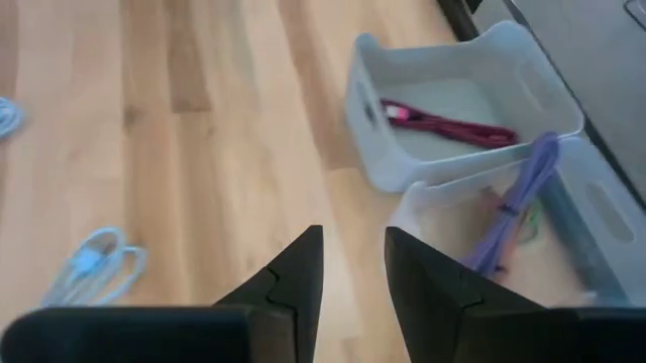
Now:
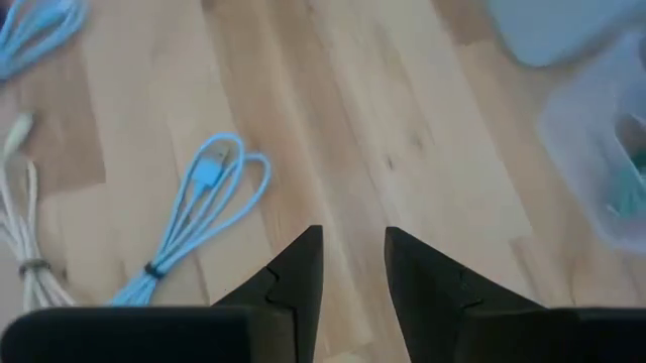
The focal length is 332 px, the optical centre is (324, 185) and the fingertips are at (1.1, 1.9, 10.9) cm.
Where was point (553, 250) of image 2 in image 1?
[377, 348]
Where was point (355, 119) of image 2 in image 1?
[228, 221]
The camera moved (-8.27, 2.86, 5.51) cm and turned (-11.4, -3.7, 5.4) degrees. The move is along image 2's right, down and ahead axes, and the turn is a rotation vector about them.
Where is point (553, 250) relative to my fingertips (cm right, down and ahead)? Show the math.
Same point in image 1: (377, 348)
Lens distortion: small
Without the rotation = (377, 348) rotated by (11.4, 3.7, -5.4) degrees = (406, 268)
Shift in x = 406 - 553 = -147 px
Pixels from centre = 406 - 324 = 82 px
Depth = (focal length * move right - pixels from centre * move ahead) / shift = (332 * (-8.27) - 82 * 5.51) / (-147) = (-2745.64 - 451.82) / (-147) = -3197.46 / (-147) = 21.8 cm
Right of the camera ~ 15.2 cm
Down from the camera ~ 4.4 cm
From the fingertips = (right, down, depth) - fingertips = (15.2, 4.4, 21.8) - (1.1, 1.9, 10.9) = (14.1, 2.5, 10.9) cm
Would the fingertips close on that exact spot? no
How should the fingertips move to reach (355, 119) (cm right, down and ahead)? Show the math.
Same point in image 1: (228, 221)
Lens distortion: small
Without the rotation = (228, 221) rotated by (11.4, 3.7, -5.4) degrees = (252, 162)
Shift in x = 252 - 355 = -103 px
Pixels from centre = 252 - 324 = -72 px
Depth = (focal length * move right - pixels from centre * move ahead) / shift = (332 * (-8.27) - (-72) * 5.51) / (-103) = (-2745.64 - (-396.72)) / (-103) = -2348.92 / (-103) = 22.8 cm
Right of the camera = (x - centre x) * depth / focal length = (355 - 324) * 22.8 / 332 = 2.1 cm
Down from the camera = (y - centre y) * depth / focal length = (119 - 185) * 22.8 / 332 = -4.5 cm
From the fingertips = (right, down, depth) - fingertips = (2.1, -4.5, 22.8) - (1.1, 1.9, 10.9) = (1.0, -6.4, 11.9) cm
Would the fingertips close on that exact spot? no
